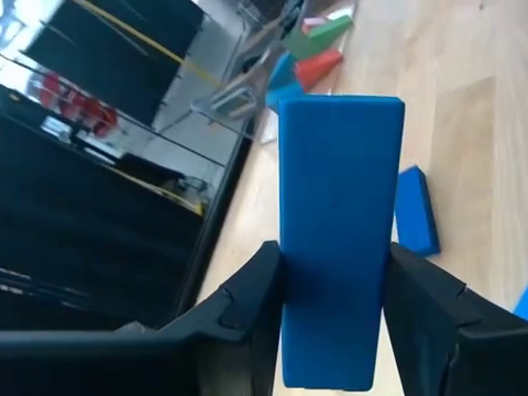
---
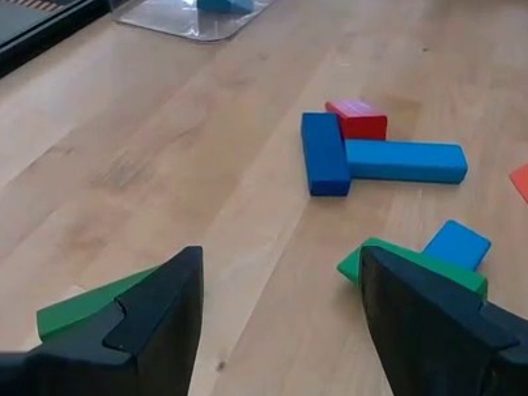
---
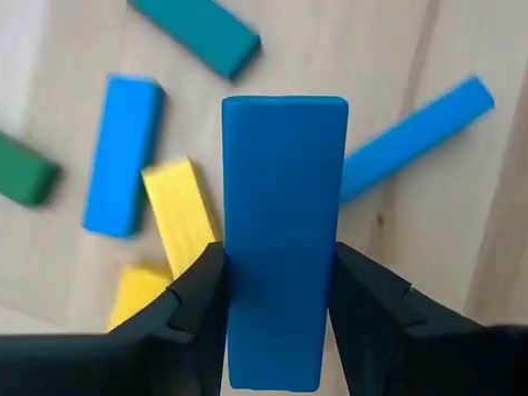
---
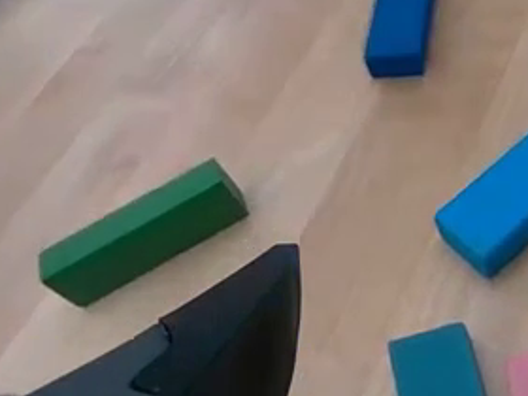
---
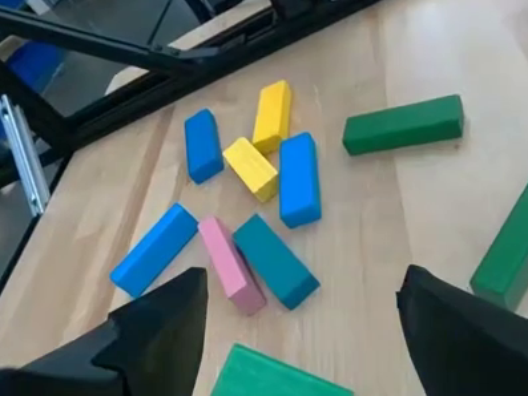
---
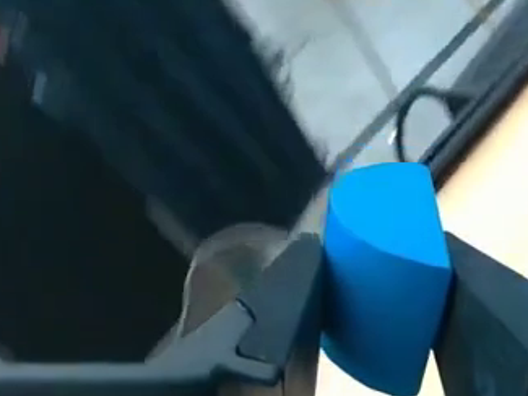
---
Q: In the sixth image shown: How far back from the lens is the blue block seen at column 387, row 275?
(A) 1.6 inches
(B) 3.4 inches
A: (B) 3.4 inches
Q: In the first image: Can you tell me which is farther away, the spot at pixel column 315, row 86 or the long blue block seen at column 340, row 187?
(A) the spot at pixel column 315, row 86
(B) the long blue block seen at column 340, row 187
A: (A) the spot at pixel column 315, row 86
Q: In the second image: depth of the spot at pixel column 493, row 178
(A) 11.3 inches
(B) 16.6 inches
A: (A) 11.3 inches
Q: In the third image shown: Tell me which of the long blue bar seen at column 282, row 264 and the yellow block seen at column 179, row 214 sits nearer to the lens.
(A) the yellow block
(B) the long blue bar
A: (B) the long blue bar
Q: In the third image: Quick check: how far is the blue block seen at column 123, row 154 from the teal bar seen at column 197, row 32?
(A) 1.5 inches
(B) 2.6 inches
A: (B) 2.6 inches
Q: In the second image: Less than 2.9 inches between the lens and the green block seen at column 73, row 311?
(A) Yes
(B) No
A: (B) No
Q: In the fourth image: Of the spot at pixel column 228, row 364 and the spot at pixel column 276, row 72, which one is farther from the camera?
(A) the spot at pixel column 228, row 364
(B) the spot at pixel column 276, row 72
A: (B) the spot at pixel column 276, row 72
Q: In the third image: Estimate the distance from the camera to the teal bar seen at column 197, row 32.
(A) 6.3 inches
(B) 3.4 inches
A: (A) 6.3 inches
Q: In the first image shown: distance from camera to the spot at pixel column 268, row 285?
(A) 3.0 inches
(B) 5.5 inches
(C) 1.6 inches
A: (A) 3.0 inches
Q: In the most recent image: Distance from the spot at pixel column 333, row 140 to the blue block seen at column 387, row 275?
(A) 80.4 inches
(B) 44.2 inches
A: (A) 80.4 inches
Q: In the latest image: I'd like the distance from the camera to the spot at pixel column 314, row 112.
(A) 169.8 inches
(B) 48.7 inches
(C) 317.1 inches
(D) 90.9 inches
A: (D) 90.9 inches
